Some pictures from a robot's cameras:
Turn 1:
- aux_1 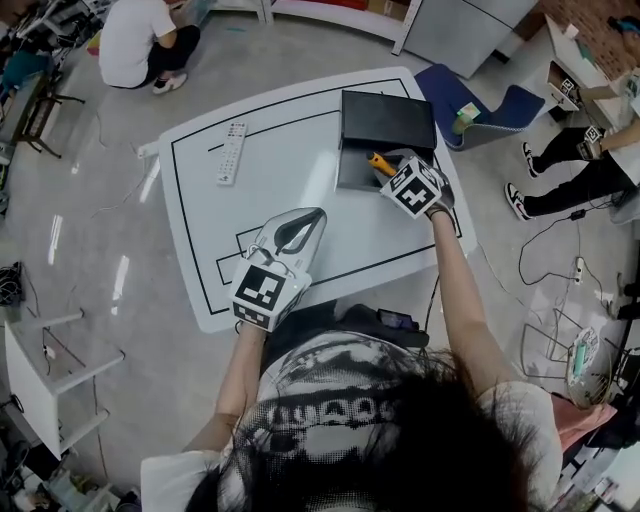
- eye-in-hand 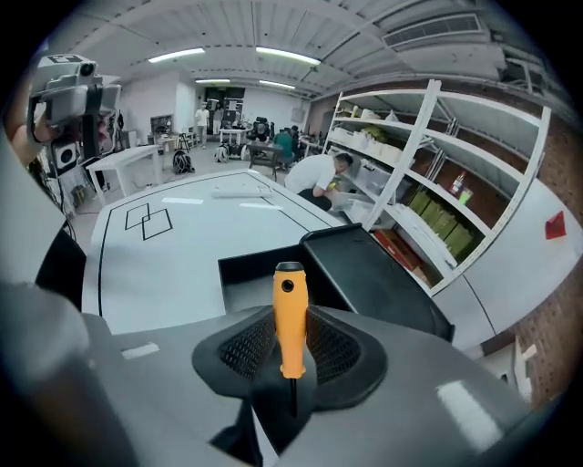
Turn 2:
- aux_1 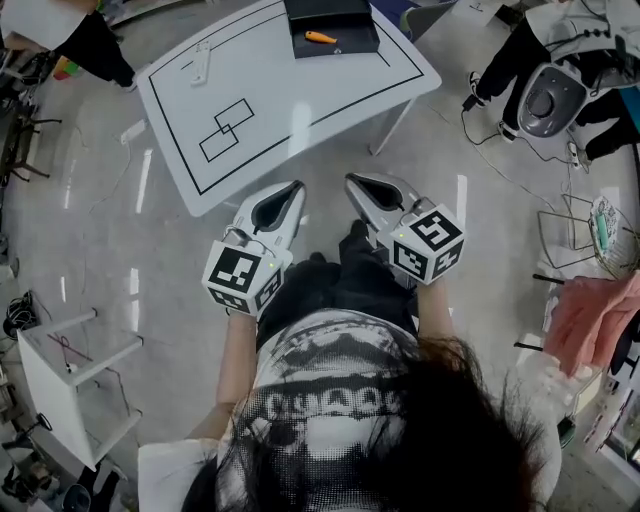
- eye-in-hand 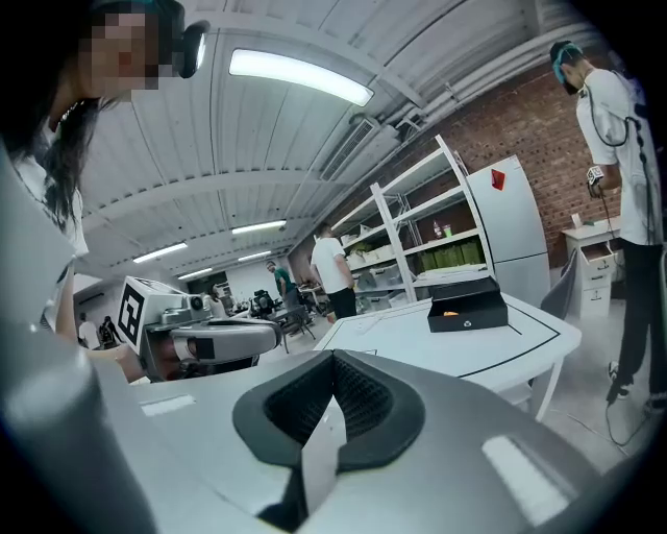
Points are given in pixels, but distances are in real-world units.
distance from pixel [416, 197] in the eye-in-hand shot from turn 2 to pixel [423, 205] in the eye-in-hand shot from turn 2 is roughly 77.3 centimeters
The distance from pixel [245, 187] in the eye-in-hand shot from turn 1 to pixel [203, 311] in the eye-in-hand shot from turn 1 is 35.0 centimeters.
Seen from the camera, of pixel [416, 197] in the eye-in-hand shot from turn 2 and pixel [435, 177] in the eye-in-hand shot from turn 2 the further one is pixel [416, 197] in the eye-in-hand shot from turn 2.
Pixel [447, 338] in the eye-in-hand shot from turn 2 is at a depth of 38.6 centimeters.
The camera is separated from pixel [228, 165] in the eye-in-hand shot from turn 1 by 276.6 centimeters.
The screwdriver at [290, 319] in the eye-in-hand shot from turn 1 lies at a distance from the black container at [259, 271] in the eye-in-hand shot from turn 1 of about 10.4 centimeters.
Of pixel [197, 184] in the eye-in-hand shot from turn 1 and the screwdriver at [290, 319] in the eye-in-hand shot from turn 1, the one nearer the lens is the screwdriver at [290, 319] in the eye-in-hand shot from turn 1.
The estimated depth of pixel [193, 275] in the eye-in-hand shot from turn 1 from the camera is 18.7 centimeters.
